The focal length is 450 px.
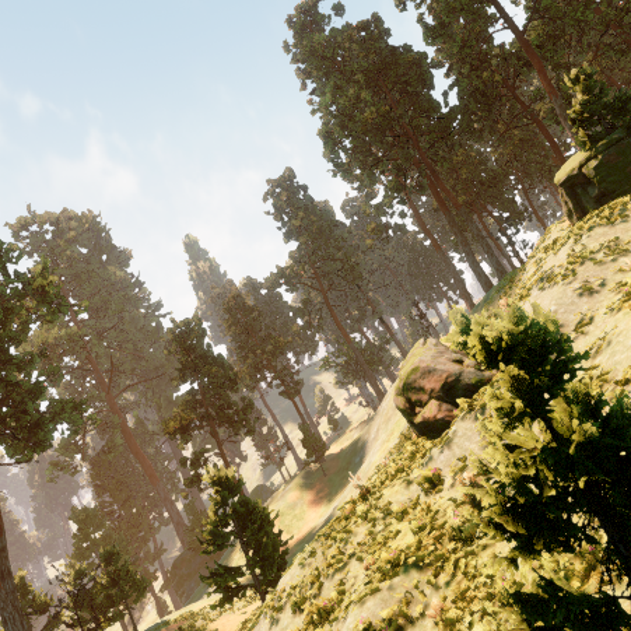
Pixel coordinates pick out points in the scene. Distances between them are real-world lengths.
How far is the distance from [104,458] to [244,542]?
44.6 metres

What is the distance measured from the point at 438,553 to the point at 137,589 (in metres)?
30.6

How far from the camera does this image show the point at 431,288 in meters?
77.4

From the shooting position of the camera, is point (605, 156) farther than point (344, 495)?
No

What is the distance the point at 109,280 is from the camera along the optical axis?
73164mm

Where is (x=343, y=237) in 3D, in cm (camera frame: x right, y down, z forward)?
(413, -1170, 6456)

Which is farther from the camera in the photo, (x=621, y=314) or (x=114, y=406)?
(x=114, y=406)

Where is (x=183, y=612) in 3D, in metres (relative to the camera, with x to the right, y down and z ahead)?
(-9.33, 20.90, 34.22)

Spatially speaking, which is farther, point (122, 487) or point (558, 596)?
point (122, 487)

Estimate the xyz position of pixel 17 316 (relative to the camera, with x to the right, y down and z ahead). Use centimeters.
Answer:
(-2326, -7, 3565)

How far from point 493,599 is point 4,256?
35.1 metres

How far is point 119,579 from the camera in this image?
3219 cm

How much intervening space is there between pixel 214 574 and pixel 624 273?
21.8 metres

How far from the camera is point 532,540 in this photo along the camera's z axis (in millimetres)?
2836

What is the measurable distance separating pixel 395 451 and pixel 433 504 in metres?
24.5

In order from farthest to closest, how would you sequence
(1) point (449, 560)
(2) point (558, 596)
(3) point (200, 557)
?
1. (3) point (200, 557)
2. (1) point (449, 560)
3. (2) point (558, 596)

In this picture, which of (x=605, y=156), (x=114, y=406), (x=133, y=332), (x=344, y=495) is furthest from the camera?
(x=133, y=332)

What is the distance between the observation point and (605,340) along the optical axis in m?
9.99

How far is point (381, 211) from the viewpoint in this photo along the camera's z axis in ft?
200

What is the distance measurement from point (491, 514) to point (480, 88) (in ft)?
154

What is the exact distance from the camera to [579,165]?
18.2 metres

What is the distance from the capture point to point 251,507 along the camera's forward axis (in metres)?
24.5

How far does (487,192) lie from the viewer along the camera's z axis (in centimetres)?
5034
